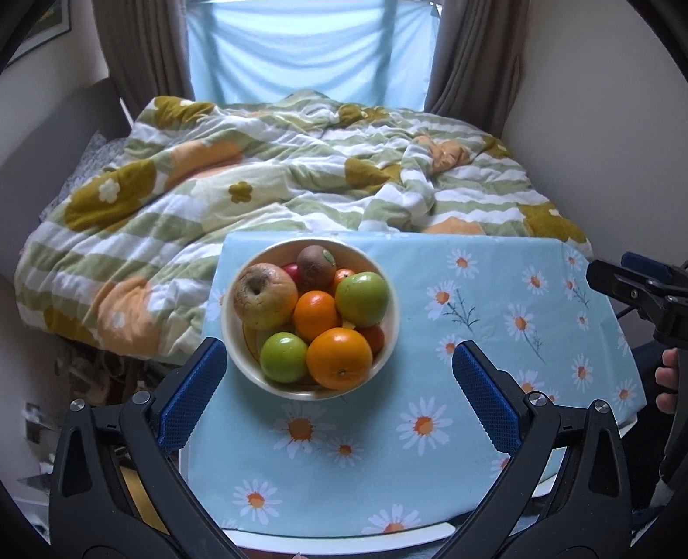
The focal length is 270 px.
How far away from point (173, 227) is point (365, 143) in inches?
27.84

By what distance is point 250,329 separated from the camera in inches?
11.87

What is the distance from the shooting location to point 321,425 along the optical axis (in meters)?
0.26

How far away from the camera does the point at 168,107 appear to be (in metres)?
0.69

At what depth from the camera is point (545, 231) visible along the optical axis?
59.0 centimetres

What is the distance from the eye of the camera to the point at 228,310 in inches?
11.22

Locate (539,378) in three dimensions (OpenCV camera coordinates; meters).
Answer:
(0.274, 0.144, 0.284)

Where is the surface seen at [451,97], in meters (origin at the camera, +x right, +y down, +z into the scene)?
(0.577, -0.951, 1.098)

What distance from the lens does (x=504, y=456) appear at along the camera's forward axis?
230 mm

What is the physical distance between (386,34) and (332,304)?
145.9 centimetres

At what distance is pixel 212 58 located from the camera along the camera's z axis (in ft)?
3.05

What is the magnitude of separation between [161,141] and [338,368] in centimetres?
98.5

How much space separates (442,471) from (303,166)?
2.513ft

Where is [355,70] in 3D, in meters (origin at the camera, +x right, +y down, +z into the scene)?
(0.066, -1.109, 1.114)

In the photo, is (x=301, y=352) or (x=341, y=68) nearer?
(x=301, y=352)

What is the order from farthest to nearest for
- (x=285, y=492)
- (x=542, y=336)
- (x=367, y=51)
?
(x=367, y=51), (x=542, y=336), (x=285, y=492)

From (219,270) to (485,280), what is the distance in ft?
1.28

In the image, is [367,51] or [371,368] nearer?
[371,368]

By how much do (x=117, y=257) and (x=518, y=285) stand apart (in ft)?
2.94

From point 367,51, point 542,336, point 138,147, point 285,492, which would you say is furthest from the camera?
point 367,51

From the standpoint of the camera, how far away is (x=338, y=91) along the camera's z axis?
1.21 metres

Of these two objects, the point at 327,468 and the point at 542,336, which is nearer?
the point at 327,468

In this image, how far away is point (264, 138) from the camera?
78.1 cm
